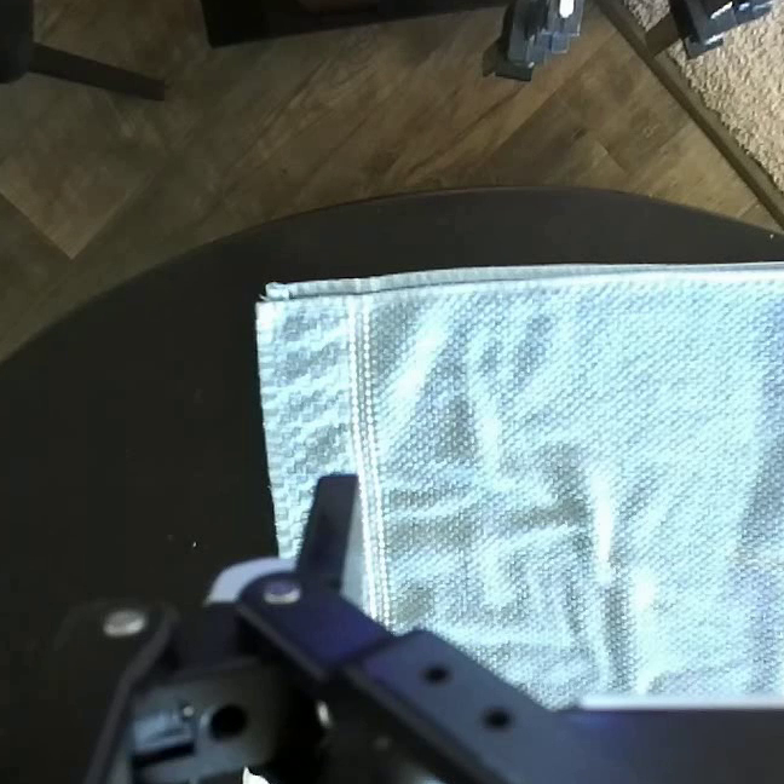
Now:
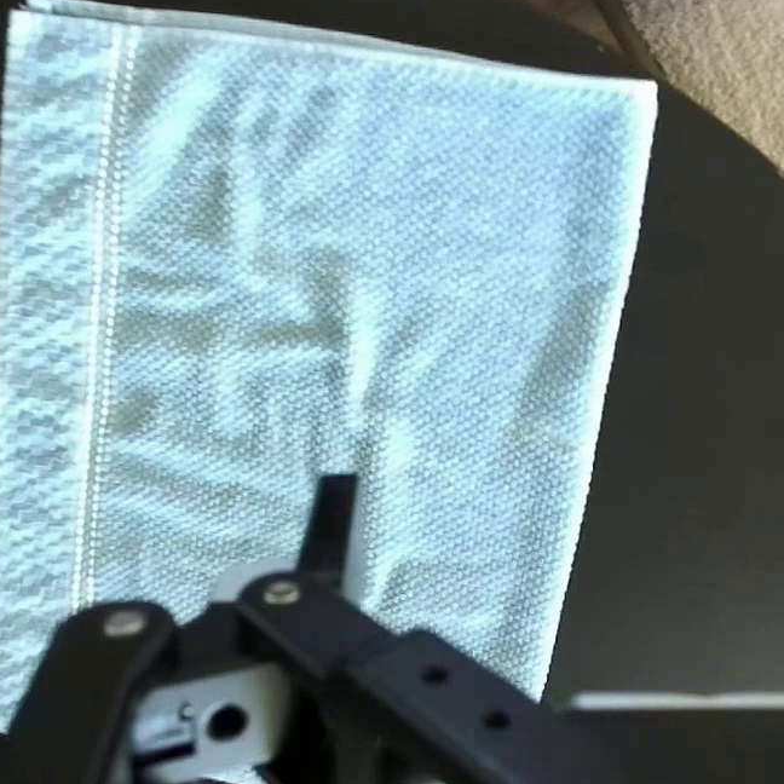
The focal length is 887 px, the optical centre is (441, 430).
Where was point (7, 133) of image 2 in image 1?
[269, 404]
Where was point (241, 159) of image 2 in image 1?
[476, 387]
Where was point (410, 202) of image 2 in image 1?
[626, 394]
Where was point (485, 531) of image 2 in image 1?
[723, 639]
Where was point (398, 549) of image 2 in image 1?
[653, 667]
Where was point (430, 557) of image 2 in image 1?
[678, 667]
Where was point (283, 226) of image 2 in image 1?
[519, 433]
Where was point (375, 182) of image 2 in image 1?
[594, 383]
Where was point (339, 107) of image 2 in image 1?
[554, 329]
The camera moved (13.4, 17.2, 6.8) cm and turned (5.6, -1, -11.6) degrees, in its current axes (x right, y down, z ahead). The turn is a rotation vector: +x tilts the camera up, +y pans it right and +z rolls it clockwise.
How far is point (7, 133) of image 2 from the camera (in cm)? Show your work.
Same point in image 1: (269, 404)
Lens distortion: small
Corrected for the turn = (269, 404) rotated by (-5.6, 1, 11.6) degrees = (285, 458)
Shift in y = 458 − 133 = 325 px
Pixels from centre = 458 − 430 = 28 px
Depth = (focal length × move down − pixels from centre × move ahead) / shift = (887 × 17.2 − 28 × 6.8) / 325 = (15256.4 − 190.4) / 325 = 15066 / 325 = 46.4 cm
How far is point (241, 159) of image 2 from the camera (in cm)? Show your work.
Same point in image 1: (476, 387)
Lens distortion: small
Corrected for the turn = (476, 387) rotated by (-5.6, 1, 11.6) degrees = (491, 483)
Shift in y = 483 − 159 = 324 px
Pixels from centre = 483 − 430 = 53 px
Depth = (focal length × move down − pixels from centre × move ahead) / shift = (887 × 17.2 − 53 × 6.8) / 324 = (15256.4 − 360.4) / 324 = 14896 / 324 = 46.0 cm
